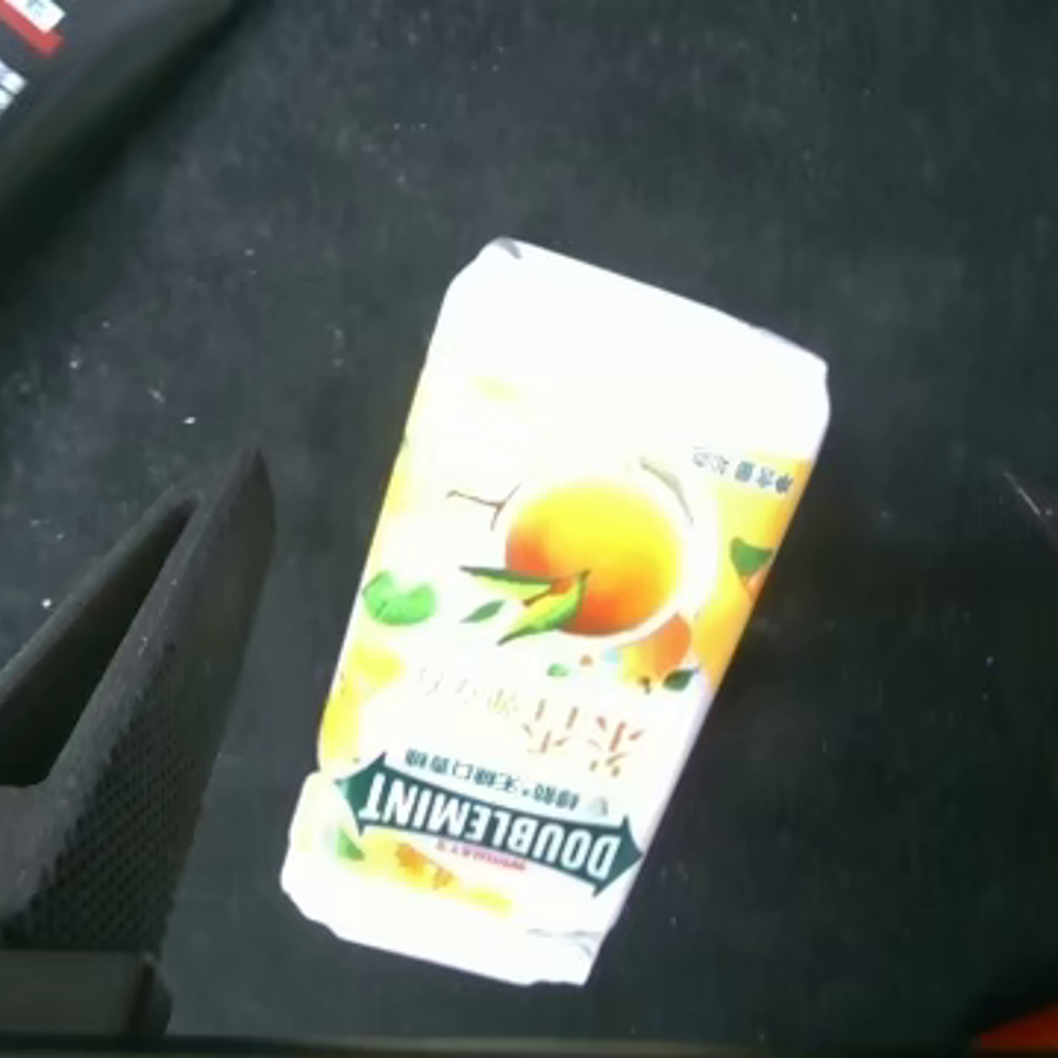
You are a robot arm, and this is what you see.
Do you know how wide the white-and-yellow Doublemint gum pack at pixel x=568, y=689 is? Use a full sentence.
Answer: To fit around the white-and-yellow Doublemint gum pack at pixel x=568, y=689, the fingers should spread 4.0 centimeters.
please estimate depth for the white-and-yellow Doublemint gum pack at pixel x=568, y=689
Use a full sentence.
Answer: The white-and-yellow Doublemint gum pack at pixel x=568, y=689 has a depth from the camera of 10.4 centimeters.
